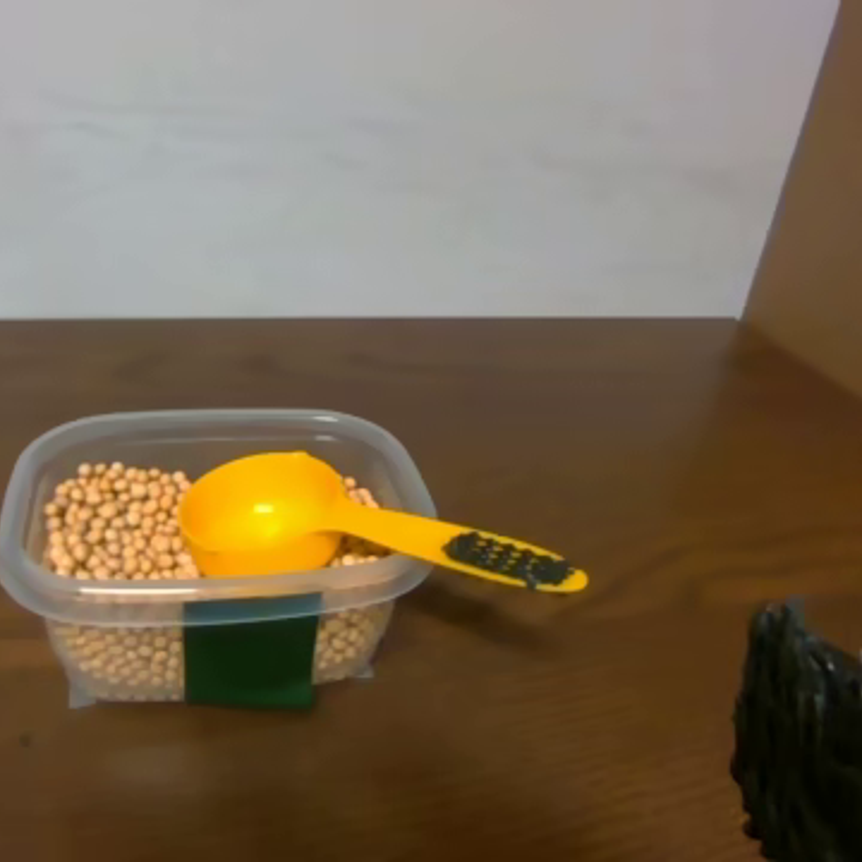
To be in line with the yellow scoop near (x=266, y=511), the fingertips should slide 3 cm to the left.
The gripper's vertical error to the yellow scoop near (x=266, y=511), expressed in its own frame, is 8 cm down.
